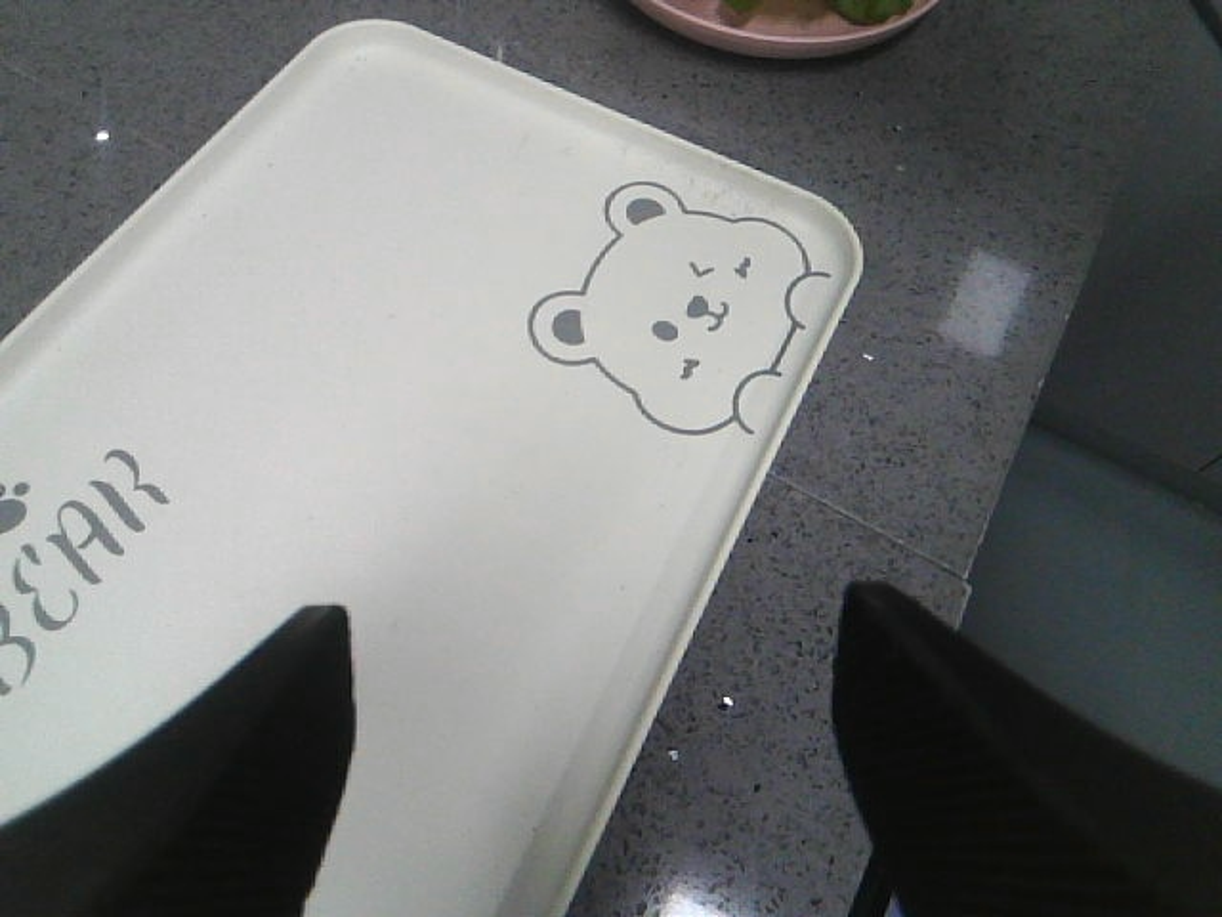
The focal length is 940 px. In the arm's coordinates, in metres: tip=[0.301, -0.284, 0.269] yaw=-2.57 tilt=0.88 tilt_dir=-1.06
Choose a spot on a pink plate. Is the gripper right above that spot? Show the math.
Pink plate: pixel (774, 33)
Going straight down, the gripper lands at: (526, 815)
Error right in the image ~ 0.110 m
Error up in the image ~ 0.352 m
Image right, in the arm's axes = (cos(yaw), sin(yaw)) = (cos(-2.57), sin(-2.57)) = (-0.841, -0.541)
Image up, in the arm's axes = (-sin(yaw), cos(yaw)) = (0.541, -0.841)
Move = error right * image right + error up * image up = 0.110 * (-0.841, -0.541) + 0.352 * (0.541, -0.841) = (0.098, -0.356) m
Goal = tip + move = (0.301, -0.284) + (0.098, -0.356) = (0.399, -0.640) m
Distance to move = sqrt(0.098**2 + (-0.356)**2) = 0.369 m
Lined up (within 0.02 m)? 0.369 >= 0.02, so no
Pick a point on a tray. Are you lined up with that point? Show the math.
Tray: pixel (447, 358)
Going straight down, the gripper lands at: (526, 815)
Error right in the image ~ -0.035 m
Error up in the image ~ 0.163 m
Image right, in the arm's axes = (cos(yaw), sin(yaw)) = (cos(-2.57), sin(-2.57)) = (-0.841, -0.541)
Image up, in the arm's axes = (-sin(yaw), cos(yaw)) = (0.541, -0.841)
Move = error right * image right + error up * image up = -0.035 * (-0.841, -0.541) + 0.163 * (0.541, -0.841) = (0.118, -0.118) m
Goal = tip + move = (0.301, -0.284) + (0.118, -0.118) = (0.419, -0.402) m
Distance to move = sqrt(0.118**2 + (-0.118)**2) = 0.167 m
Lined up (within 0.02 m)? 0.167 >= 0.02, so no
